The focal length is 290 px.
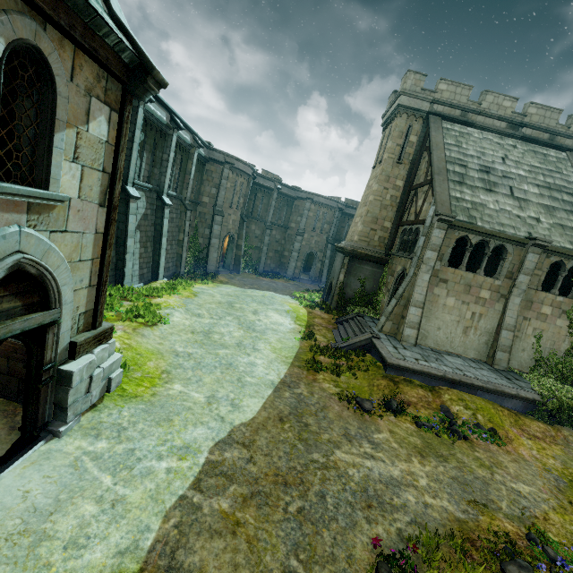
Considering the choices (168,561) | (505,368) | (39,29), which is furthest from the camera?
(505,368)

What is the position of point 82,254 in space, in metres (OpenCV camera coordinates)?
(-4.13, -0.64, 5.81)

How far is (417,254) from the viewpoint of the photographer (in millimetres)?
15258

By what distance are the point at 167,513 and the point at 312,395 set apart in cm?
600

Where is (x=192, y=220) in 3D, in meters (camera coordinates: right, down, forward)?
(-7.79, -5.48, 23.86)

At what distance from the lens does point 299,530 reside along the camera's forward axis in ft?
17.5

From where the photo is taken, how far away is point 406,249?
20.2m

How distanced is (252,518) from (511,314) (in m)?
15.8

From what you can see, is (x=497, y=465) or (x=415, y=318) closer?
(x=497, y=465)

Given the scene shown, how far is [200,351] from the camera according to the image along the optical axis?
36.3ft

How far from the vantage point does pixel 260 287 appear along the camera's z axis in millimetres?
25062

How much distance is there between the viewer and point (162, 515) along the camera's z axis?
4.99 m

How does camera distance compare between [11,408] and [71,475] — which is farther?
[11,408]

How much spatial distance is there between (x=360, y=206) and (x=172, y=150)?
1404 cm

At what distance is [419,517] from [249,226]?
2824 cm

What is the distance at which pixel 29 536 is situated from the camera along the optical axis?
13.8ft

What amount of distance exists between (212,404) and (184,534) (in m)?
3.53

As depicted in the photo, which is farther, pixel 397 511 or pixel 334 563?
pixel 397 511

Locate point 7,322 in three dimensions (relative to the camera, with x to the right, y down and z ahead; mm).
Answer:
(-4342, 565, 4461)

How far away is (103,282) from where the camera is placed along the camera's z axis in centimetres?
653

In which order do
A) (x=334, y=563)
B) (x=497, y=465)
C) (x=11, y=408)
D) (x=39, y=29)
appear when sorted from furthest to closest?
(x=497, y=465) → (x=11, y=408) → (x=334, y=563) → (x=39, y=29)

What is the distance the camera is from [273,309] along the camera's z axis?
17938 mm

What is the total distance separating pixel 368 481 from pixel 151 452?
5045 millimetres
